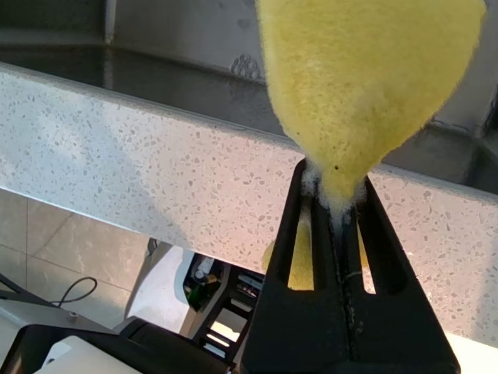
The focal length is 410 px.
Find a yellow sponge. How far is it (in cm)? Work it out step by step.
Position in the image: (371, 21)
Edge pixels: (268, 85), (455, 85)
Span in pixels = 455 − 268 = 187 px
Actual span ≈ 4.6 cm
Depth = focal length × actual span / span in pixels = 410 × 4.6 / 187 = 10.1 cm
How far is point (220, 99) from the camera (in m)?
0.36
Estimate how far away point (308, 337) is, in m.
0.07
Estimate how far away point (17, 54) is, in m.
0.36
